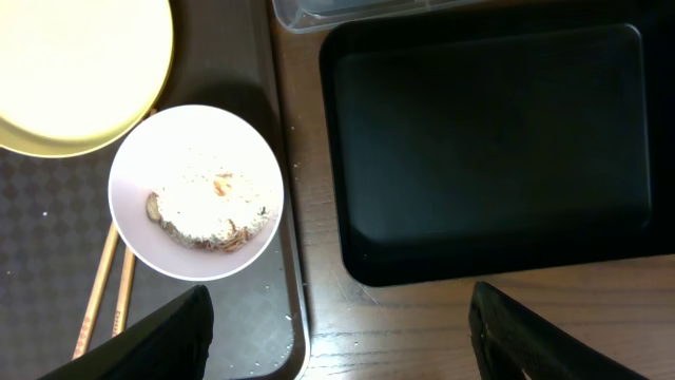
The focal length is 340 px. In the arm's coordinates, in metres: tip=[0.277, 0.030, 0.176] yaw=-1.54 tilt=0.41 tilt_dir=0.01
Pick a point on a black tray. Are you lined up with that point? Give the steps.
Black tray: pixel (504, 168)
Going straight down, the gripper lands at: (333, 226)
Error right in the image ≈ 0.141 m
Error up in the image ≈ 0.049 m
Image right, in the arm's axes = (cos(yaw), sin(yaw)) = (cos(-1.54), sin(-1.54)) = (0.031, -1.000)
Image up, in the arm's axes = (-sin(yaw), cos(yaw)) = (1.000, 0.031)
Move = error right × image right + error up × image up = 0.141 × (0.031, -1.000) + 0.049 × (1.000, 0.031) = (0.053, -0.139) m
Target = tip + move = (0.277, 0.030) + (0.053, -0.139) = (0.330, -0.109) m
Length of the move = √(0.053² + (-0.139)²) = 0.149 m
Lined up (within 0.02 m)? 0.149 ≥ 0.02, so no
